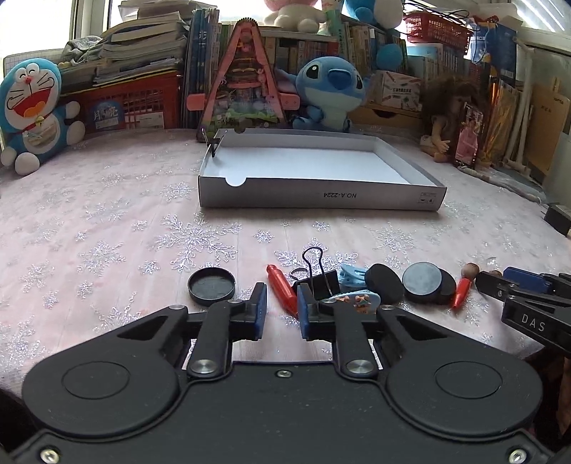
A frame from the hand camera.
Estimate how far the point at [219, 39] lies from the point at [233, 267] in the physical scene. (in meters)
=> About 0.53 m.
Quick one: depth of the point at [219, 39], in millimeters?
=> About 472 mm.
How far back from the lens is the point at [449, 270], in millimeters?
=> About 217 mm.
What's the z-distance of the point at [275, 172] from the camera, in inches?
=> About 14 in.
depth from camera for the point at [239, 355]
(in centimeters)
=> About 14 cm.
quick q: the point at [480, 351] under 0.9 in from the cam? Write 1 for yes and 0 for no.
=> 0
